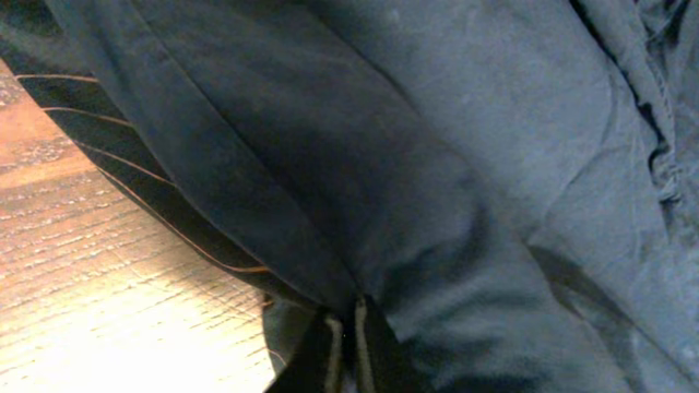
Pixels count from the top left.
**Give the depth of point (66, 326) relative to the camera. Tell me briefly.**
In this image, the depth of point (66, 326) is roughly 11.9 centimeters.

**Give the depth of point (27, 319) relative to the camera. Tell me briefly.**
In this image, the depth of point (27, 319) is roughly 11.6 centimeters.

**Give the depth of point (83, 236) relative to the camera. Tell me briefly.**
In this image, the depth of point (83, 236) is roughly 12.1 centimeters.

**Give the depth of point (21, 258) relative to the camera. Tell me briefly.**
In this image, the depth of point (21, 258) is roughly 11.5 centimeters.

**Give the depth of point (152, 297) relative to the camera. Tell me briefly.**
In this image, the depth of point (152, 297) is roughly 12.8 centimeters.

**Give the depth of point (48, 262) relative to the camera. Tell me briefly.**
In this image, the depth of point (48, 262) is roughly 11.8 centimeters.

